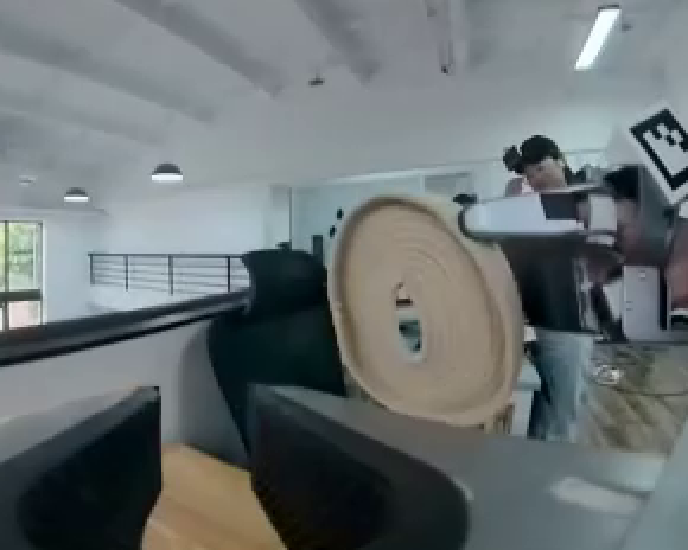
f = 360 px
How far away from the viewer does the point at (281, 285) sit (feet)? 3.1
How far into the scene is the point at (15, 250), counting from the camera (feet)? 14.8
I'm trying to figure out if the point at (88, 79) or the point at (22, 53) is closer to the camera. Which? point at (22, 53)
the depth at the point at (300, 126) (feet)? 18.0
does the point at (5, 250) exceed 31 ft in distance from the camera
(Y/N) N
